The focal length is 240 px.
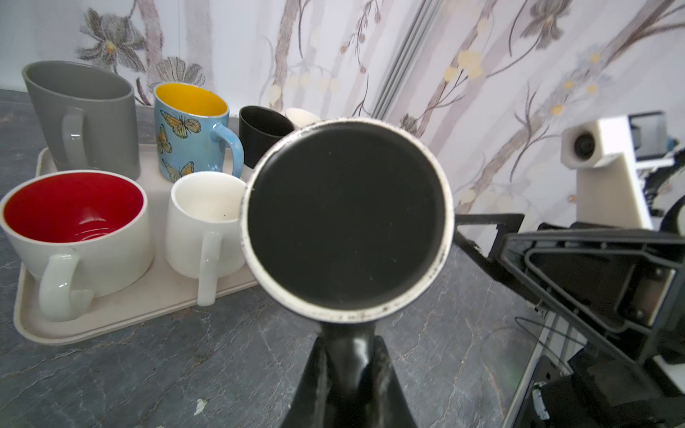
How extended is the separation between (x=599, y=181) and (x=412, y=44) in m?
0.736

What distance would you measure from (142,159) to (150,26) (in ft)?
0.822

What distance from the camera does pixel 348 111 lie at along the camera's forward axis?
814mm

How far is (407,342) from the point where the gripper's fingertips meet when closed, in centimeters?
28.6

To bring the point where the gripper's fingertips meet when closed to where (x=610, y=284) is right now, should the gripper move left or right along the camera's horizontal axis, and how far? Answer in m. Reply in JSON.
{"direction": "right", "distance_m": 0.142}

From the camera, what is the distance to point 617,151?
0.161 meters

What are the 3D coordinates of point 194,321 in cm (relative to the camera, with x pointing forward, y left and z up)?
(24.9, 16.3, -10.7)

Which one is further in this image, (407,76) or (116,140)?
(407,76)

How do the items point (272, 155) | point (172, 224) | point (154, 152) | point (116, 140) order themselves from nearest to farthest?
point (272, 155)
point (172, 224)
point (116, 140)
point (154, 152)

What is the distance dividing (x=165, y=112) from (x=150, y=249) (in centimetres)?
15.5

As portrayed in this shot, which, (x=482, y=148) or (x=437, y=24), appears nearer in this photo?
(x=482, y=148)

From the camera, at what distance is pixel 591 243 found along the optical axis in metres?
0.129

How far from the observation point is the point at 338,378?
0.228 ft

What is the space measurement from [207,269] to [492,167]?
68.7 centimetres

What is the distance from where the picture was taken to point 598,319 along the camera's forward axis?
124mm

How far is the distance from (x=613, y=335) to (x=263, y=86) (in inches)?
27.34

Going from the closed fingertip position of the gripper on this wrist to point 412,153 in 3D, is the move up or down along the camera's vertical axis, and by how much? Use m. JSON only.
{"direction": "up", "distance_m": 0.072}

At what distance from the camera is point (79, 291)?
0.205m

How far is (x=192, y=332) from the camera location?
0.795 feet

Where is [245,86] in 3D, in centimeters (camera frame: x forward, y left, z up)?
(57.8, 25.3, 28.4)

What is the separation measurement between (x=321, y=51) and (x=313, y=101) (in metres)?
0.124

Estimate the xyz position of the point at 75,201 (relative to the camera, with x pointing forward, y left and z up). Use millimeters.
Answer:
(223, 257, 9)

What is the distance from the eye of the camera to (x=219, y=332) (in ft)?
0.826

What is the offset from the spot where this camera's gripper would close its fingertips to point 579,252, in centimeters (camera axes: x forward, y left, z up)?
(3.3, -12.2, 3.1)

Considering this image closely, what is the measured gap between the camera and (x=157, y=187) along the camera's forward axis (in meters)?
0.336

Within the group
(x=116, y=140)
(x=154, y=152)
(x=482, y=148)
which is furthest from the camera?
(x=482, y=148)
